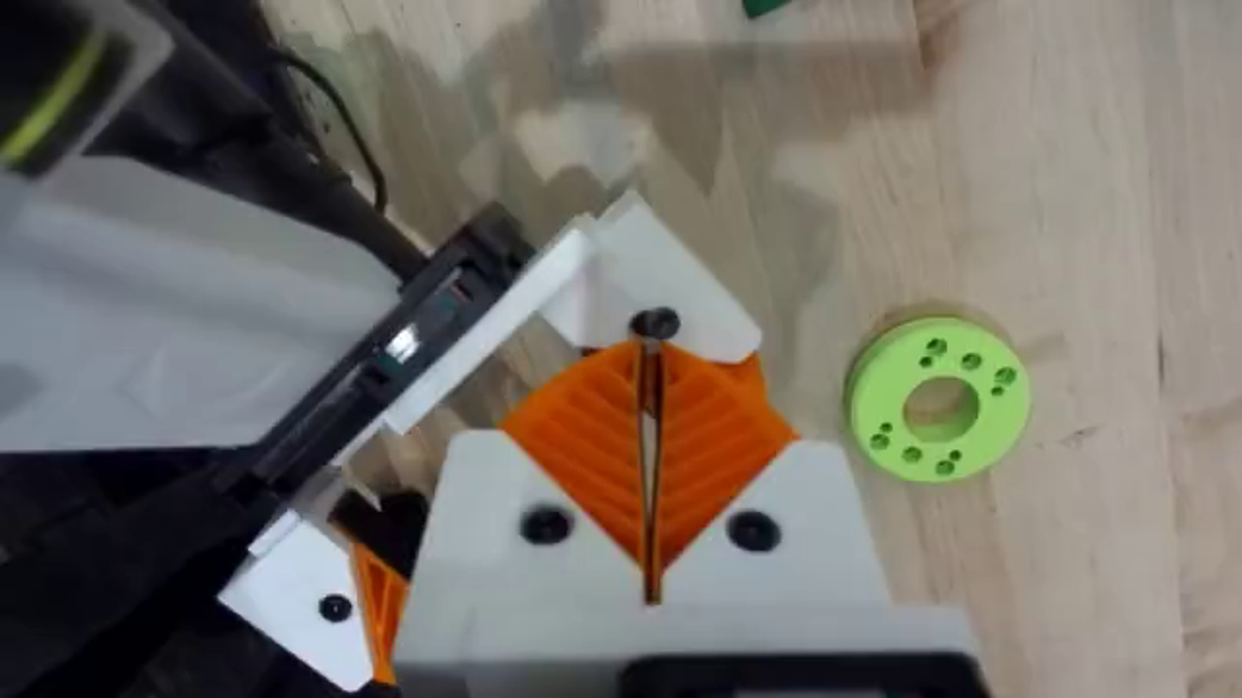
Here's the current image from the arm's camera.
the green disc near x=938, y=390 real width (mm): 86
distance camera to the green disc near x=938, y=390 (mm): 361
